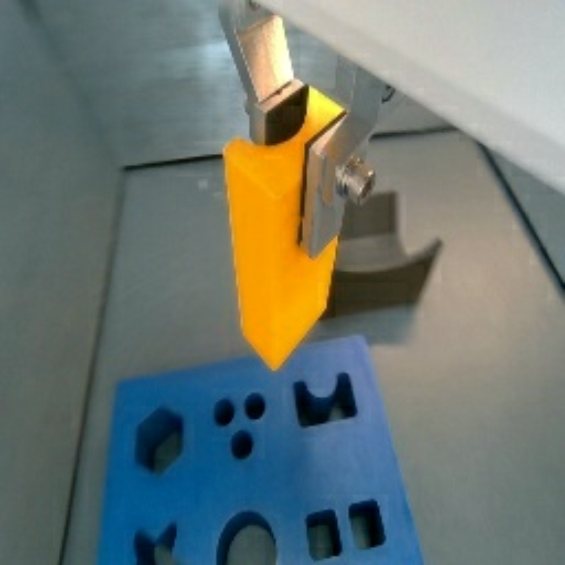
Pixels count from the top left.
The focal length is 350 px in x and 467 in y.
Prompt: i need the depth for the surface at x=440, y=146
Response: It's roughly 20.5 inches from the lens.

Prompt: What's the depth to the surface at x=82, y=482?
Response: The camera is 12.4 inches from the surface at x=82, y=482.

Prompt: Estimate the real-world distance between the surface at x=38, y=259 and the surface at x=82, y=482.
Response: Looks like 6.5 inches.

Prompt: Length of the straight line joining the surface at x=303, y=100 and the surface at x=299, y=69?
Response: I'd say 15.8 inches.

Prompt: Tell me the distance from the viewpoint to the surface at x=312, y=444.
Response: It's about 10.9 inches away.

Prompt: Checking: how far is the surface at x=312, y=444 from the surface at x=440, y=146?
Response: Approximately 16.3 inches.

